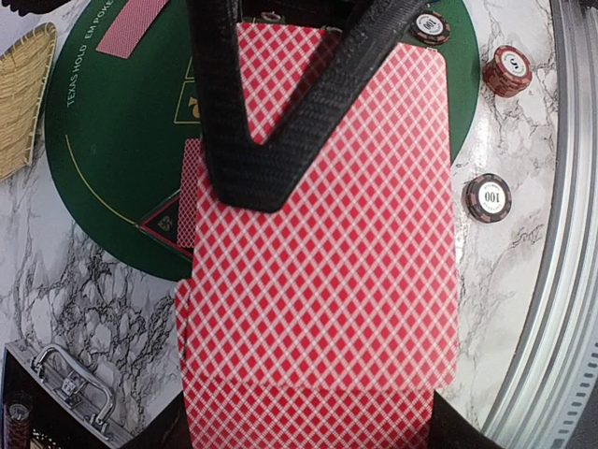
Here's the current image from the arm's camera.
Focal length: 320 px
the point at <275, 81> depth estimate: 67 mm.
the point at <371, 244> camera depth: 68 mm.
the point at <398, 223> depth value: 69 mm.
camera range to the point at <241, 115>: 63 mm.
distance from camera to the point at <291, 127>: 63 mm.
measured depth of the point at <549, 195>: 226 mm.
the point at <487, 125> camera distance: 234 mm.
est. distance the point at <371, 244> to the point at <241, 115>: 39 mm.
